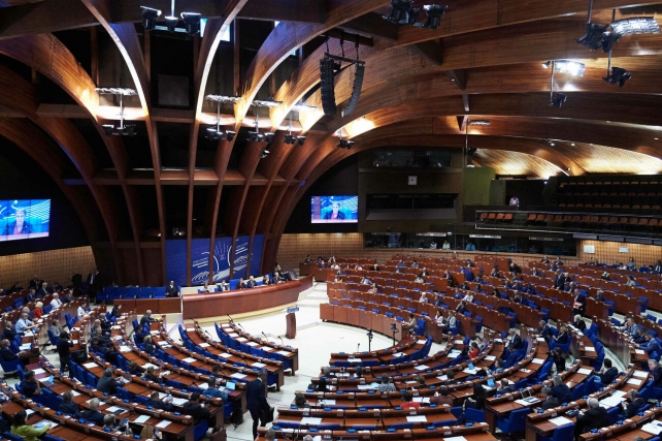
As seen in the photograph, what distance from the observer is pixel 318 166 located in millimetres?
31061

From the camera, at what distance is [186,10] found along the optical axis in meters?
12.1

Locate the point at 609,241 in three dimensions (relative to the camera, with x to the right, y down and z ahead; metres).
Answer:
(15.18, 1.12, 27.42)

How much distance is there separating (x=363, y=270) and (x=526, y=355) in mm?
14983

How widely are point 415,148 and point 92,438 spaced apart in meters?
29.5

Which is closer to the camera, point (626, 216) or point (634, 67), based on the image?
point (634, 67)

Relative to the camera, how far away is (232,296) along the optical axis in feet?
71.9

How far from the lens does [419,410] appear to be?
9.54 m

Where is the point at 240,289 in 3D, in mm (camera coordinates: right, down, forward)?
(-4090, 3135, 23114)

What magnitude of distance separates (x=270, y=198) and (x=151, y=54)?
422 inches

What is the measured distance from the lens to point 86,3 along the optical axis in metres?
10.4

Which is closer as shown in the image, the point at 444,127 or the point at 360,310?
the point at 360,310

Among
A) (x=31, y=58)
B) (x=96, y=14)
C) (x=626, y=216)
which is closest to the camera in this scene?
(x=96, y=14)

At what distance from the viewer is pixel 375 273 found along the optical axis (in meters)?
27.2

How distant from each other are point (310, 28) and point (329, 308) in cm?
1211

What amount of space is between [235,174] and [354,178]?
11566 millimetres

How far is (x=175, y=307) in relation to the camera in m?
21.6

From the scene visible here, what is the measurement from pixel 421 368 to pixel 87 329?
11062 mm

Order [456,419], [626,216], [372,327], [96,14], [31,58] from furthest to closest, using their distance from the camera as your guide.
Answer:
[626,216] → [372,327] → [31,58] → [96,14] → [456,419]

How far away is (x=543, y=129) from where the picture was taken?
26.7 metres

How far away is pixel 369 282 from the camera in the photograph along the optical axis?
972 inches

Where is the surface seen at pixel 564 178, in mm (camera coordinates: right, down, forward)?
(15304, -2770, 33006)

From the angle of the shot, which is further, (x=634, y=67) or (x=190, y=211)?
(x=190, y=211)
